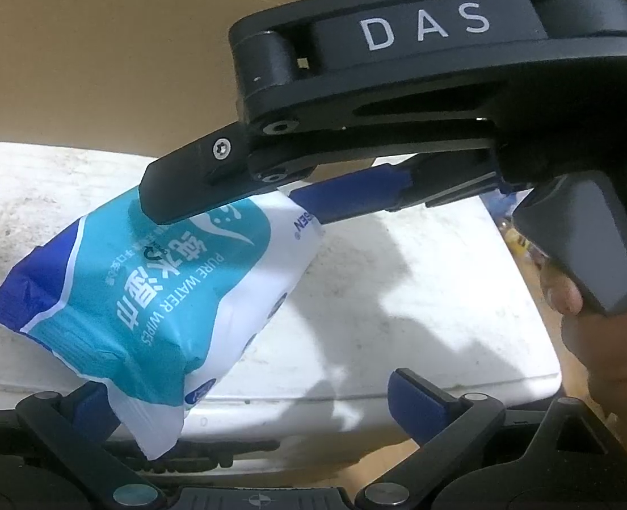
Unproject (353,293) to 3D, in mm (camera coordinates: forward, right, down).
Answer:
(275, 26, 25)

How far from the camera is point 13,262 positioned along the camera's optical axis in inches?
7.31

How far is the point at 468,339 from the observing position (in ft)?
0.977

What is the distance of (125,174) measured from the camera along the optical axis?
0.255m

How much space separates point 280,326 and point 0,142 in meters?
0.227

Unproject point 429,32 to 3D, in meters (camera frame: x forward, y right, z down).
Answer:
(0.066, 0.021, -0.039)

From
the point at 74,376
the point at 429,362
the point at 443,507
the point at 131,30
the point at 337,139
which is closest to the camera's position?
the point at 443,507

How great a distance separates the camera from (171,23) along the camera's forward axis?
0.202 metres

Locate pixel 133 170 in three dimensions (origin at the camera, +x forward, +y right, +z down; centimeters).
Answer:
(26.0, -11.8, -5.8)

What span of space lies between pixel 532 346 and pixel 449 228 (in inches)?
5.08

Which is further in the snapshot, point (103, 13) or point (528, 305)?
point (528, 305)

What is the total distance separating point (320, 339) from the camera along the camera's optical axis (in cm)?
24.2

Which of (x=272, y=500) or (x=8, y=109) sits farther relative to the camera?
(x=8, y=109)

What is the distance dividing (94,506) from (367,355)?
0.208 meters

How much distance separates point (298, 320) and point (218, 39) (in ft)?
0.557

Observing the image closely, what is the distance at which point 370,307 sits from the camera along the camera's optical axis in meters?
0.274

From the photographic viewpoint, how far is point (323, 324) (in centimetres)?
25.0

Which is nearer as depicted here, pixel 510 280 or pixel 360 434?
pixel 360 434

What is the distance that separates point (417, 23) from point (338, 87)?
0.019 metres

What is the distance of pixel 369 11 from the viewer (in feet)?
0.226

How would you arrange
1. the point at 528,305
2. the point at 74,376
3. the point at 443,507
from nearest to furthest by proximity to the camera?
the point at 443,507 → the point at 74,376 → the point at 528,305

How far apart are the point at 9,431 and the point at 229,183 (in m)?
0.085

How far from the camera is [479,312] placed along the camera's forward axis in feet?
1.055
